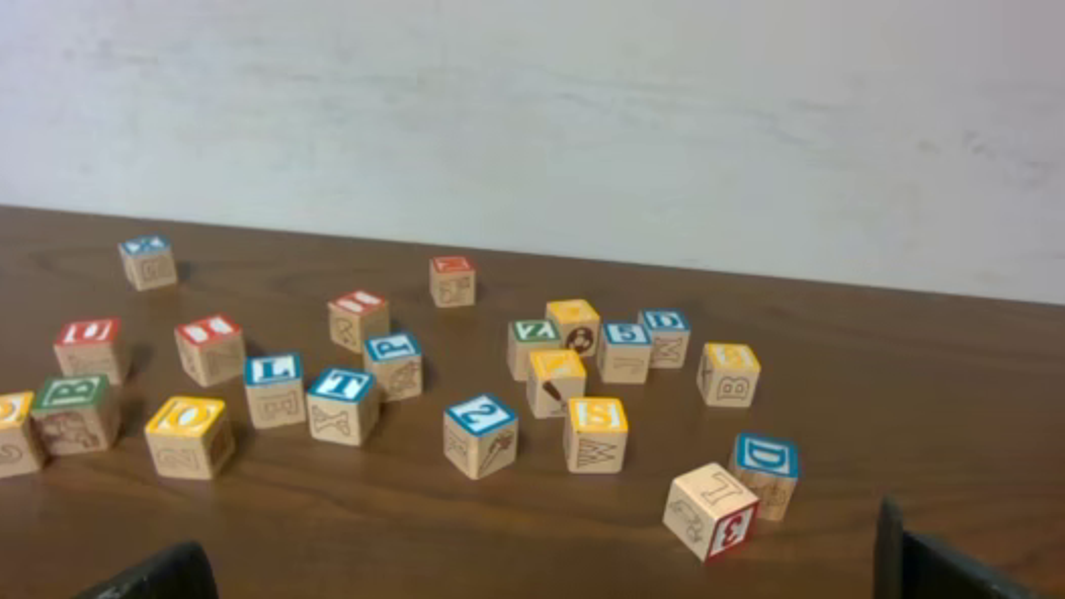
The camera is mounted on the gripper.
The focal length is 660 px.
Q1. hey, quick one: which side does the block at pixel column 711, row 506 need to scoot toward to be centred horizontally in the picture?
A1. Left

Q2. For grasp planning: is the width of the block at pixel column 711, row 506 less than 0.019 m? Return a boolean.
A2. False

